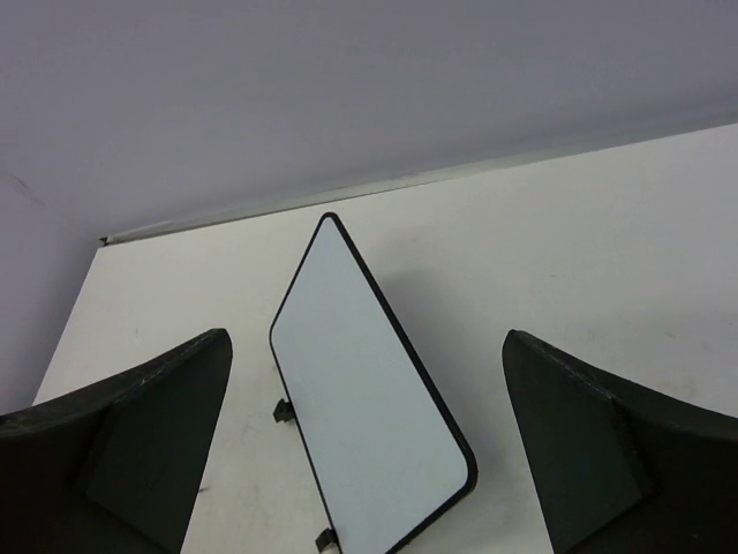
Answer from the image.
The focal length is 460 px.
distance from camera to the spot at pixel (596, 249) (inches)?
19 inches
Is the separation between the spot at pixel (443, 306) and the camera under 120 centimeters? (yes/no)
yes
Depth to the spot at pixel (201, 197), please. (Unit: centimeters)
77 centimeters
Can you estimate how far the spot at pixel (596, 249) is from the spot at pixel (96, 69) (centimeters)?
62 centimeters
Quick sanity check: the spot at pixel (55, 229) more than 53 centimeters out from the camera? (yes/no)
yes
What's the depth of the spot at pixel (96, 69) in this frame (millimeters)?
547 millimeters
